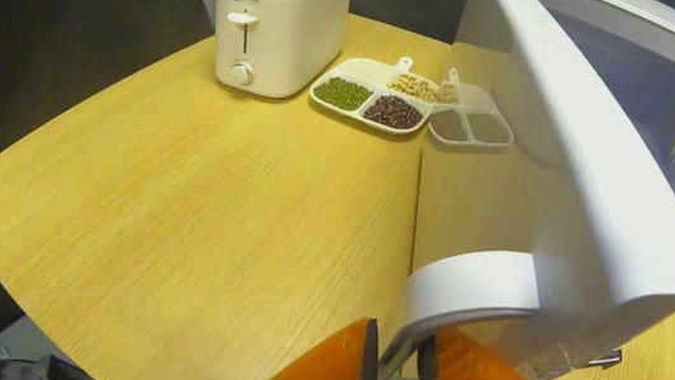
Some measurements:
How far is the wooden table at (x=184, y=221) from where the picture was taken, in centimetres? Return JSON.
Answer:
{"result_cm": 38}
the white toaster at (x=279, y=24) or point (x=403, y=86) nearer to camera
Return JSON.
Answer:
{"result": "white toaster at (x=279, y=24)"}
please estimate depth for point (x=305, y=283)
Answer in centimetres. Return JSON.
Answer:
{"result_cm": 34}
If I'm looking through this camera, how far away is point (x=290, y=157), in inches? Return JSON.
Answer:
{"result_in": 18}
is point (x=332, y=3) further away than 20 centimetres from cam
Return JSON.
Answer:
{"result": true}
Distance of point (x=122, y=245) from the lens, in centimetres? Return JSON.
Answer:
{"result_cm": 35}
